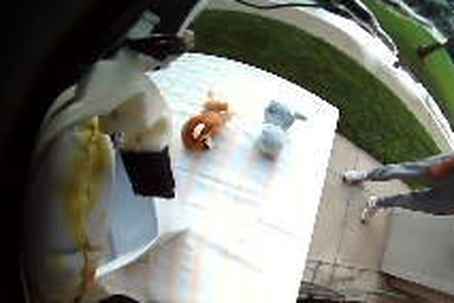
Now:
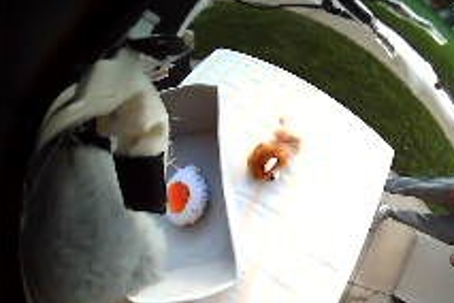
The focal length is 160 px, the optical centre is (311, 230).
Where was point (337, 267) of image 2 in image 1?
[290, 231]
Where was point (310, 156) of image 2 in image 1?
[244, 123]
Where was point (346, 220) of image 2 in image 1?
[294, 181]
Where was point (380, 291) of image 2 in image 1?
[366, 269]
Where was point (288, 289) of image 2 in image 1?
[241, 261]
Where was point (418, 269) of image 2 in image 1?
[400, 241]
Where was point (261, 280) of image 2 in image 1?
[209, 254]
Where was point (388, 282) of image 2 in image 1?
[372, 259]
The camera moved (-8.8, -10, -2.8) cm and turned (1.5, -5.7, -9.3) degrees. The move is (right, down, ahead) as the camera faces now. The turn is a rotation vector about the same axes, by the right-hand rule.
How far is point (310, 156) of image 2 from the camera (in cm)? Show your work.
In image 1: (244, 123)
Lens distortion: too large to triangulate
Depth by eye ≈ 41.4 cm
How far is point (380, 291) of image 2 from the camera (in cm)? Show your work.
In image 1: (366, 269)
Lens distortion: too large to triangulate
Depth by eye ≈ 159.7 cm
